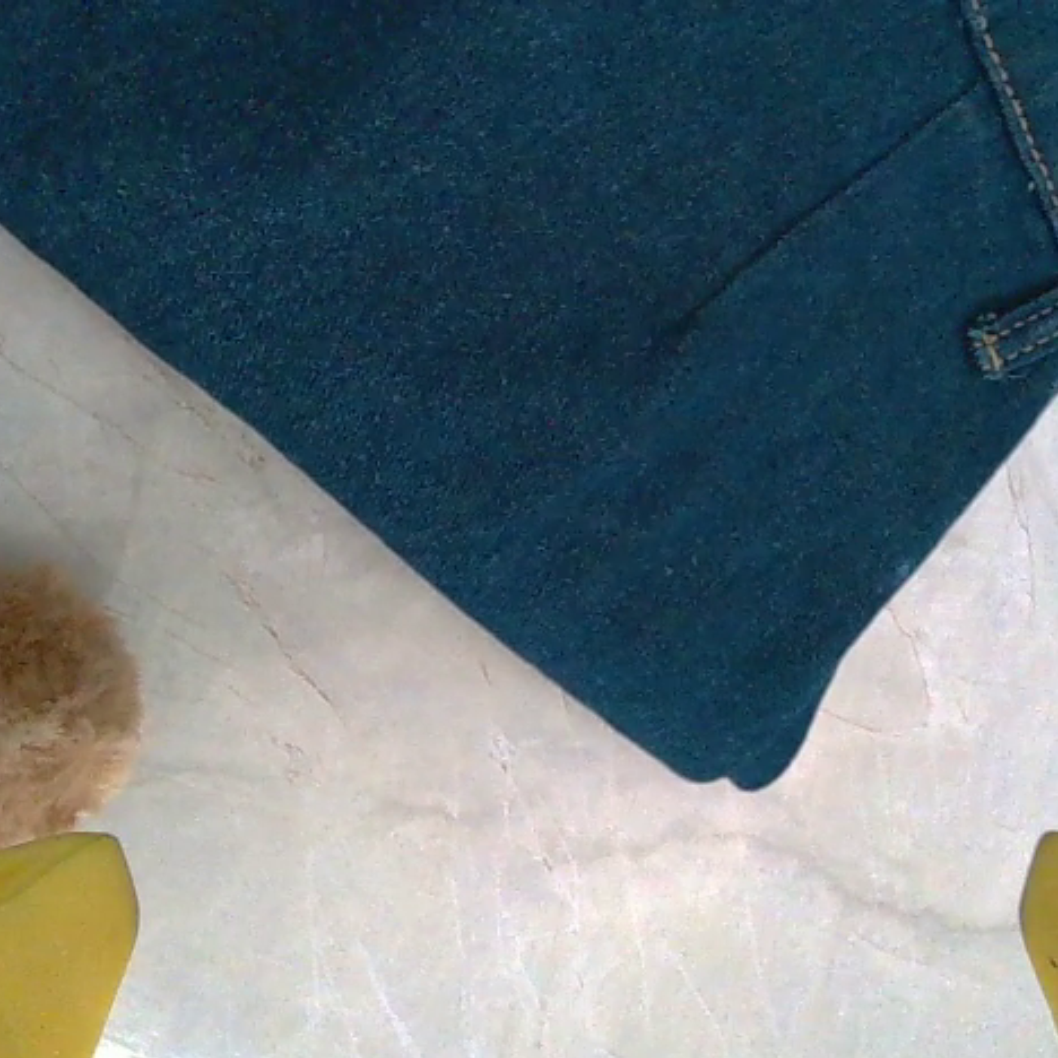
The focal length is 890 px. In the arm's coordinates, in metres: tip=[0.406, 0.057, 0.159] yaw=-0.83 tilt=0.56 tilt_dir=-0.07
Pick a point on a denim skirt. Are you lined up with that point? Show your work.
Denim skirt: at (656, 310)
Where the gripper would land: (340, 650)
Gap right in the image ≈ 0.045 m
Gap up in the image ≈ 0.073 m
Image right, in the arm's axes = (cos(yaw), sin(yaw)) = (cos(-0.83), sin(-0.83)) = (0.675, -0.738)
Image up, in the arm's axes = (-sin(yaw), cos(yaw)) = (0.738, 0.675)
Move = gap right × image right + gap up × image up = 0.045 × (0.675, -0.738) + 0.073 × (0.738, 0.675) = (0.084, 0.016) m
Goal = tip + move = (0.406, 0.057) + (0.084, 0.016) = (0.490, 0.073) m
Length of the move = √(0.084² + 0.016²) = 0.086 m
Lined up (within 0.02 m)? 0.086 ≥ 0.02, so no
